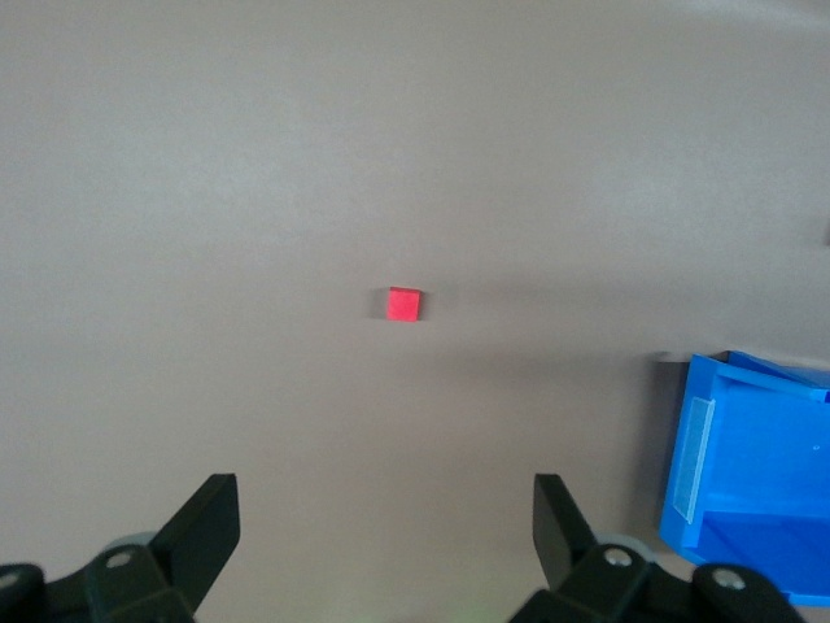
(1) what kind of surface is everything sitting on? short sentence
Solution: It's a plain, smooth greyish surface.
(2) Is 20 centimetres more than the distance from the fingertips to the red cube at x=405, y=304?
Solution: no
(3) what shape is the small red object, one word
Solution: Cube
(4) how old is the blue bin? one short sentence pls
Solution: I can't tell the bin's age from a photo.
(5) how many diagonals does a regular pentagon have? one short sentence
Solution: A regular pentagon has five diagonals.
